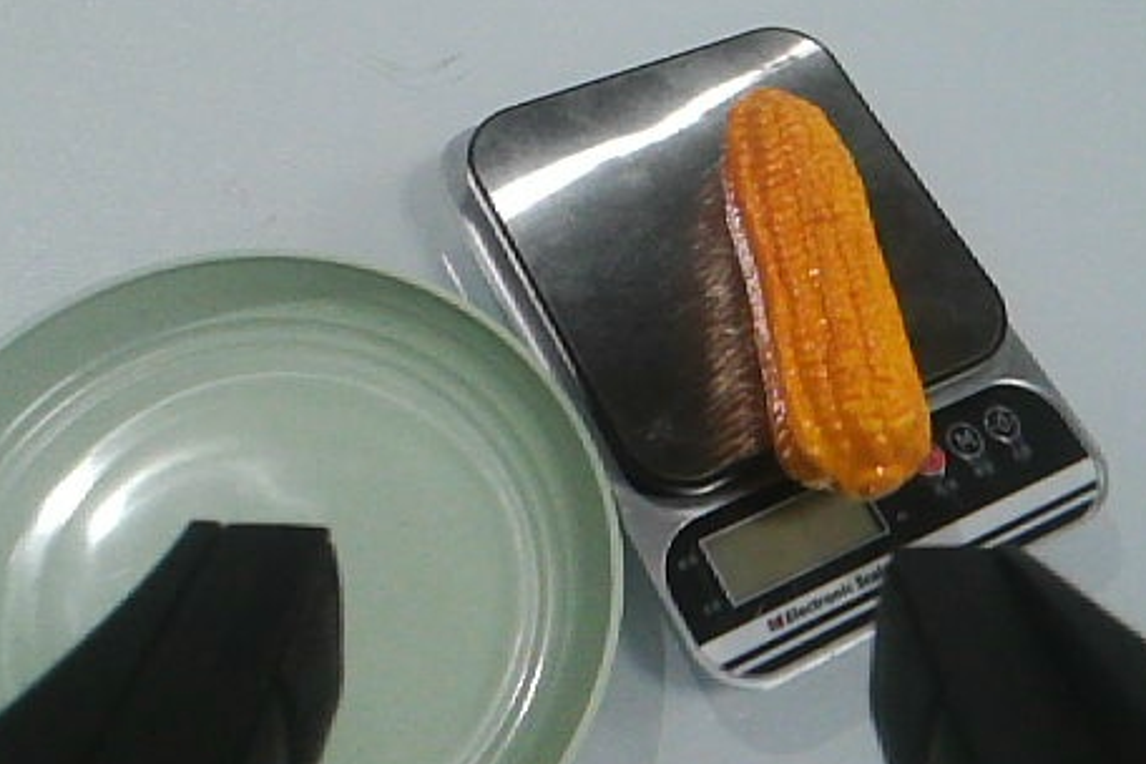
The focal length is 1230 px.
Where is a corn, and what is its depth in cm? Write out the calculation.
Position in the image: (845, 395)
Endpoints: (753, 306), (888, 278)
Size in pixels = √((888 - 753)² + (306 - 278)²) = 138 px
True size ≈ 3.8 cm
Depth = focal length × true size / size in pixels = 1230 × 3.8 / 138 = 33.9 cm
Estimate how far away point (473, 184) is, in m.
0.386
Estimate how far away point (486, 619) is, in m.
0.349
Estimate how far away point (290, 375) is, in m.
0.374
